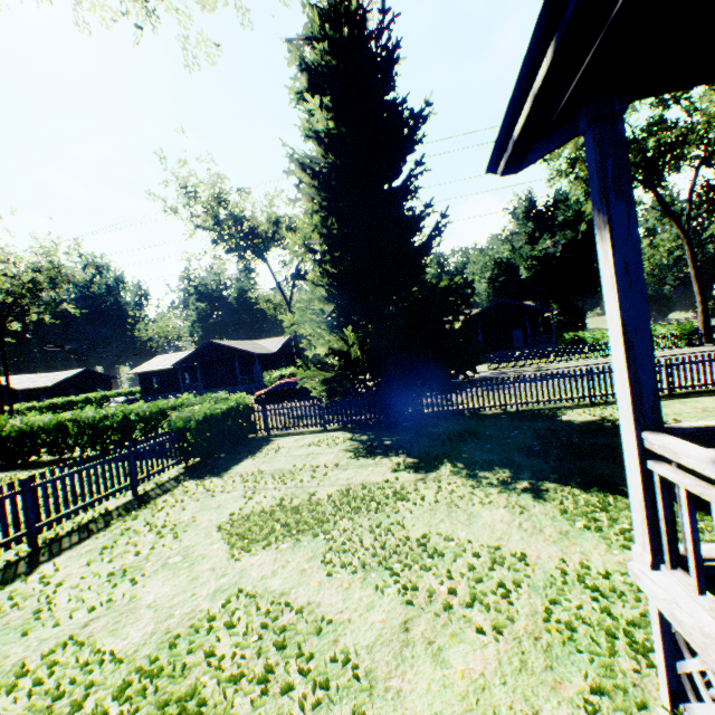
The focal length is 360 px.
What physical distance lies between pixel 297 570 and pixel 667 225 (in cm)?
10220

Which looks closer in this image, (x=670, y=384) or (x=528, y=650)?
(x=528, y=650)

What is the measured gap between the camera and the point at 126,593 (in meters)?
5.02

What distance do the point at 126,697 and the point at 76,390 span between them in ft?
233

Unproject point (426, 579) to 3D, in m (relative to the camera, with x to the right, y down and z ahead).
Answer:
(0.86, 2.77, 4.46)

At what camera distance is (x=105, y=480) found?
8.71 meters

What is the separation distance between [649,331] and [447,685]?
3295 mm

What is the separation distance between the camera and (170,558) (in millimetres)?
5863

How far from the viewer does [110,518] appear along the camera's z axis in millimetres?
7977

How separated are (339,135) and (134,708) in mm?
13057

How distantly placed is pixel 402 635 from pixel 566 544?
262 centimetres

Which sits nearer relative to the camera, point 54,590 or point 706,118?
point 54,590

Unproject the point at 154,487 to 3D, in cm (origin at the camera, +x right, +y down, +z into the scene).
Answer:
(-560, 359, 987)

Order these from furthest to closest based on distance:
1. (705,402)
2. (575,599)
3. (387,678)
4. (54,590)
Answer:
(705,402) > (54,590) > (575,599) > (387,678)

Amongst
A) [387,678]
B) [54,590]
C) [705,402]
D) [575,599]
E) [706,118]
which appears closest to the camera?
[387,678]

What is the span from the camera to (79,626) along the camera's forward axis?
176 inches

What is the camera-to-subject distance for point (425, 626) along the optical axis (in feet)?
12.2

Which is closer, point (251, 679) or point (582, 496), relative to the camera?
point (251, 679)

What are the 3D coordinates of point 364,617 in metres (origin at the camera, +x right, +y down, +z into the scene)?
(0.08, 2.88, 3.96)

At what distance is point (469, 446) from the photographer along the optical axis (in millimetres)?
9719

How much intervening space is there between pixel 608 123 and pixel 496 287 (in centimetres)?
5572

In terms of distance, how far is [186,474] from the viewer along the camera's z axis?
1065cm

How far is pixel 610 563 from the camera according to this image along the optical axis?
4.29m
